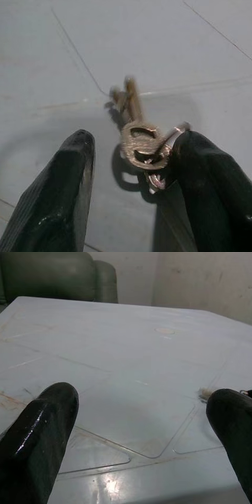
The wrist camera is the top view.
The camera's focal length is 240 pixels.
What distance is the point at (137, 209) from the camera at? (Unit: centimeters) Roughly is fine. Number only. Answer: 9
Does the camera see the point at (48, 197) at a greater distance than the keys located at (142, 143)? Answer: Nope
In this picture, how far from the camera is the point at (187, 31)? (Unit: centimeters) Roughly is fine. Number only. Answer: 19
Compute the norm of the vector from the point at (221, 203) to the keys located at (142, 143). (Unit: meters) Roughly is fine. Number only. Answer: 0.05
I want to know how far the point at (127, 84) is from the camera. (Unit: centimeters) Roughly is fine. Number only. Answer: 13
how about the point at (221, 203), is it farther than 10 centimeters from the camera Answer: Nope
